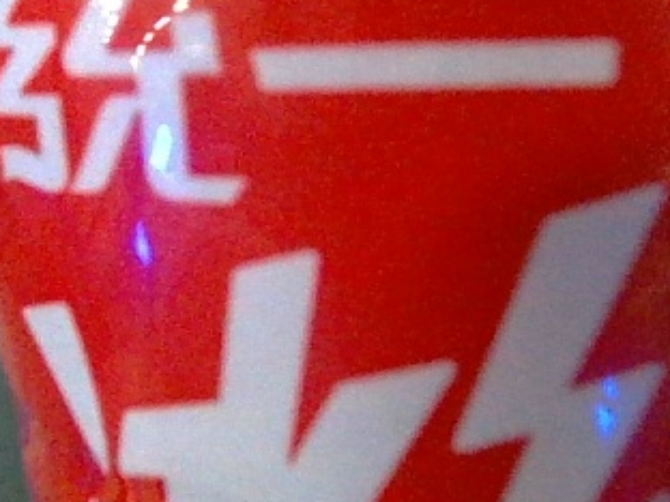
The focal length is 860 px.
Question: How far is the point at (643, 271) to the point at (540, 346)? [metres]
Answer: about 0.013 m

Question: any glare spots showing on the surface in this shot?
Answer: Yes, there are a few bright glare spots on it.

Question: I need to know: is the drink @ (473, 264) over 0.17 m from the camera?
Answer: nope

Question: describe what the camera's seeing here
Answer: A blurry close-up of a glossy, curved red surface, likely packaging, with large white Chinese characters printed on it.

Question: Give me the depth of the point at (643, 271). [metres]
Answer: about 0.084 m

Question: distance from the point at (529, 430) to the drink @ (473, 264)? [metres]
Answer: about 0.017 m

